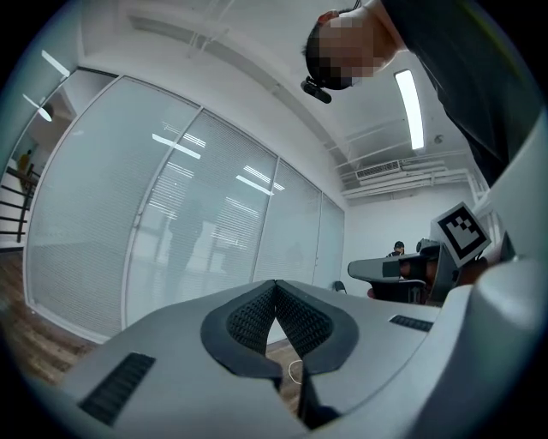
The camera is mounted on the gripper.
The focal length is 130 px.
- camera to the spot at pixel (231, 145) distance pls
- The spot at pixel (231, 145) sits about 1.190 m away.
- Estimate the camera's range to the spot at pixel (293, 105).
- 1.837 m from the camera.
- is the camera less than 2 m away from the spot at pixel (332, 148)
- no
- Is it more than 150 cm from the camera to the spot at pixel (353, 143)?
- yes
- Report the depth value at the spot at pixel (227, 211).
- Maybe 1.114 m.
